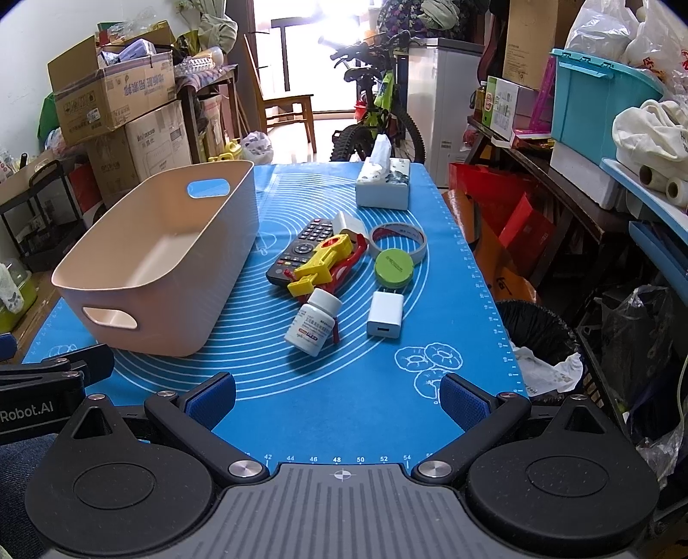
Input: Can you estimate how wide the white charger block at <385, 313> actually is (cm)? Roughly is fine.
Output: I'd estimate 4 centimeters.
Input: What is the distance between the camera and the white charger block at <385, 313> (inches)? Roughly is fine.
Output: 13 inches.
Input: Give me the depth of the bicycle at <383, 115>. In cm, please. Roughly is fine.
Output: Looks like 106 centimeters.
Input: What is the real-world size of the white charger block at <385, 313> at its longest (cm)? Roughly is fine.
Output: Estimated 5 centimeters.
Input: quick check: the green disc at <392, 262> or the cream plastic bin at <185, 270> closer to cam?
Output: The cream plastic bin is nearer the lens.
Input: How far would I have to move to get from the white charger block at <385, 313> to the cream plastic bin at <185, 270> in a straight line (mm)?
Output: About 206 millimeters.
